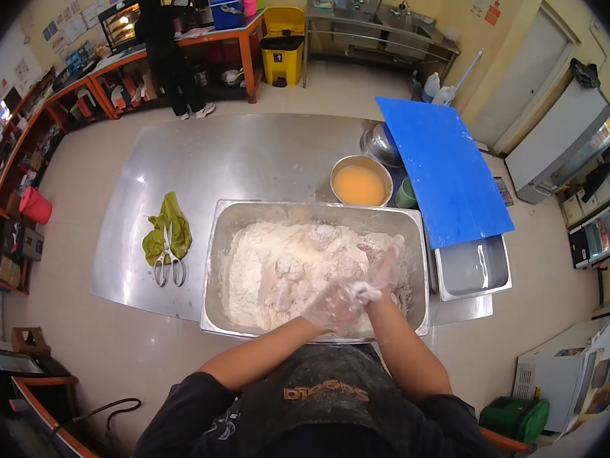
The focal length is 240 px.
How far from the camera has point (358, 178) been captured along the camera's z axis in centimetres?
66.2

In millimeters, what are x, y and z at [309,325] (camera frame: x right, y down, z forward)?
(8, 162, 373)

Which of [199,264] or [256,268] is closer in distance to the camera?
[256,268]

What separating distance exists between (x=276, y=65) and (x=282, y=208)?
7.022 feet

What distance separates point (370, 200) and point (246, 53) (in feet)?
6.034

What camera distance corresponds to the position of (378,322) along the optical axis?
0.397m

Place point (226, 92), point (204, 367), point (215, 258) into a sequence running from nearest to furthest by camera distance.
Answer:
point (204, 367) → point (215, 258) → point (226, 92)

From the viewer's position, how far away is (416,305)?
1.715 feet

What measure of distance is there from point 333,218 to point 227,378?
453 millimetres

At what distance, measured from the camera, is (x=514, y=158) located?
6.470 feet

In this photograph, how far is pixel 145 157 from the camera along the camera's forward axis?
797 mm

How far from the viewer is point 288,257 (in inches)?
24.56

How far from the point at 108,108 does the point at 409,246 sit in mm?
3666

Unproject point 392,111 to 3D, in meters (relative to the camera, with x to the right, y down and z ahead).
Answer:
(0.309, -0.418, 0.721)

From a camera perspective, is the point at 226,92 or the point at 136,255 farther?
the point at 226,92

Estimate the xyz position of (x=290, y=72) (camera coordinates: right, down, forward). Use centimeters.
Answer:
(-15.1, -162.7, 204.8)

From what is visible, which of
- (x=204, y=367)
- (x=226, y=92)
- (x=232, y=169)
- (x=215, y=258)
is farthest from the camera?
(x=226, y=92)

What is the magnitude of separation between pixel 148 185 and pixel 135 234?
195mm

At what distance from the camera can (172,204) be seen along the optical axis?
68.7 centimetres

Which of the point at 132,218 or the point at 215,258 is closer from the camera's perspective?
the point at 215,258

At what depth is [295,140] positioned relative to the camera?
32.80 inches

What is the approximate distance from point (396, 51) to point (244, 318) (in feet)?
8.285

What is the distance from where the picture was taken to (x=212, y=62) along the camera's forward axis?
186.8 cm
